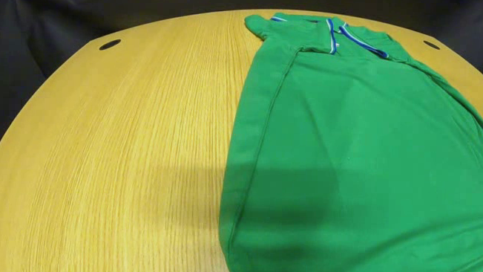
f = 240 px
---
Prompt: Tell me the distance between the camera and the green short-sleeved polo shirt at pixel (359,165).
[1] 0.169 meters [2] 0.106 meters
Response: 1

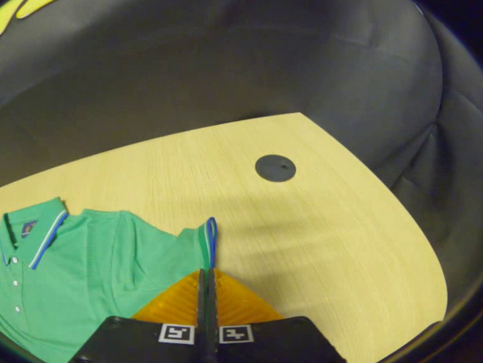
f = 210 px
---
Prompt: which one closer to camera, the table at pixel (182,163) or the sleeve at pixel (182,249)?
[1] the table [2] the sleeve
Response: 2

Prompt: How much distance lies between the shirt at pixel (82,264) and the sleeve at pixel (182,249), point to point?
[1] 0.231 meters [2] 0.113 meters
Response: 2

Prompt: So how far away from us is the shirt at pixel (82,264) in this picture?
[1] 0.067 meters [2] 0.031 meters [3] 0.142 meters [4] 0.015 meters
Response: 3

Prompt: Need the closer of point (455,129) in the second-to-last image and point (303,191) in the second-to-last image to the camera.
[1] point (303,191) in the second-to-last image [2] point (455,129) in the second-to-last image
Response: 1

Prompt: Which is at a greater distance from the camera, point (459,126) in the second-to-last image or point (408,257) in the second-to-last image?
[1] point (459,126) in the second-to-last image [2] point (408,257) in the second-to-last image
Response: 1

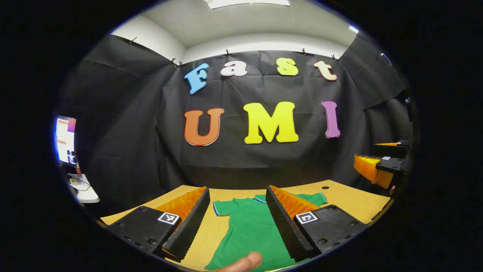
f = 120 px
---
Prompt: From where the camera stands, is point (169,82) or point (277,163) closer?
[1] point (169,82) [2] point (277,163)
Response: 2

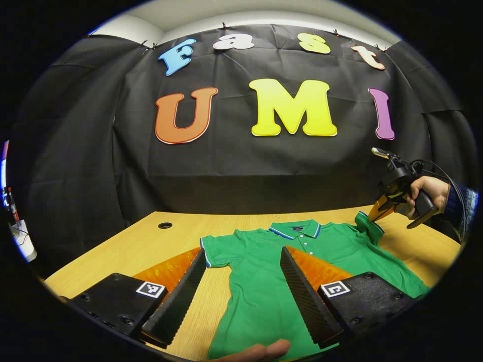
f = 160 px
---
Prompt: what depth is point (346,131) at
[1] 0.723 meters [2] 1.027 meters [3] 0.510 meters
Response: 3

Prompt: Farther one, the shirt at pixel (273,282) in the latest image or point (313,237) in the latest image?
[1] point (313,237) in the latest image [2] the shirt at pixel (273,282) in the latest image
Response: 1

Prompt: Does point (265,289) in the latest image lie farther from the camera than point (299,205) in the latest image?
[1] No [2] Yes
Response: 1

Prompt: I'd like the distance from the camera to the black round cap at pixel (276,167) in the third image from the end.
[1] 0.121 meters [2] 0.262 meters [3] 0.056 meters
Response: 2

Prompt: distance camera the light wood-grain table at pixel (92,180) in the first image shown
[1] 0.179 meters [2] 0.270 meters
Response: 1

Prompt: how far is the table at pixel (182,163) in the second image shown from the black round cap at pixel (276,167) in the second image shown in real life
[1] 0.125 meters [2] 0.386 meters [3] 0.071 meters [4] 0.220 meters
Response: 1

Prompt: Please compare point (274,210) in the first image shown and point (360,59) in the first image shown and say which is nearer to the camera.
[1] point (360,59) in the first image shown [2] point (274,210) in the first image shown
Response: 2

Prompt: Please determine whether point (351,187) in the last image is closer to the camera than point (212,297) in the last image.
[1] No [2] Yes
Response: 1

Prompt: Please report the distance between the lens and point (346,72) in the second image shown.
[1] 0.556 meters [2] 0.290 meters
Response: 2

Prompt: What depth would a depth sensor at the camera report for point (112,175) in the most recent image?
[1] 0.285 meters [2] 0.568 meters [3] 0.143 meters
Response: 2

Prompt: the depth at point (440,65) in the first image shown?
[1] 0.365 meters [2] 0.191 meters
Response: 1

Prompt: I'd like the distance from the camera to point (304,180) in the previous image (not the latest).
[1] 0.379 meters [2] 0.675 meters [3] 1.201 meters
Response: 2

